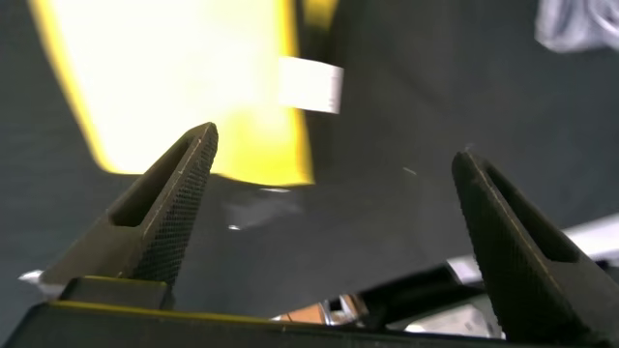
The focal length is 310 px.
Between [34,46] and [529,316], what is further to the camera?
[34,46]

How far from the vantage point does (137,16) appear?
0.167 meters

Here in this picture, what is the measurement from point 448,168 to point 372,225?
85 mm

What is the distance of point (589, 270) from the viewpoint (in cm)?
7.1

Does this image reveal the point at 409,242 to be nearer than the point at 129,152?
No

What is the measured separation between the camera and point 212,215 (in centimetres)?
23.5

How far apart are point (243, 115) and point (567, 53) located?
280 mm

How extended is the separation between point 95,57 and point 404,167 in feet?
0.757

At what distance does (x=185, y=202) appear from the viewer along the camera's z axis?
0.308 feet

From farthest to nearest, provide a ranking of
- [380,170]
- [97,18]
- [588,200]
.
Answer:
1. [588,200]
2. [380,170]
3. [97,18]

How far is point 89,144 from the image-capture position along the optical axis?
0.195 meters

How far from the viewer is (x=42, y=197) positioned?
20.0cm

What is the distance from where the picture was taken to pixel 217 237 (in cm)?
24.3

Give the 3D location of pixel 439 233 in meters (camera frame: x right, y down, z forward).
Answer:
(0.138, 0.062, 0.317)

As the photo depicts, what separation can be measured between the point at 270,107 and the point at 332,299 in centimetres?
20.6

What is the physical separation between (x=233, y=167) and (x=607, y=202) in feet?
1.507

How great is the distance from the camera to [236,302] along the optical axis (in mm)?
276

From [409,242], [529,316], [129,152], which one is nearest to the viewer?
[529,316]

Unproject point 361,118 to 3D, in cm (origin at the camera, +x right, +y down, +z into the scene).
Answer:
(4.3, -4.1, 23.5)

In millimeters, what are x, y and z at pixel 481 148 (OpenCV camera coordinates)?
(161, -22, 282)

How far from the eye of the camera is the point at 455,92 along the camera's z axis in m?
0.248

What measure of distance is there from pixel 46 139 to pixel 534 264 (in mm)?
243
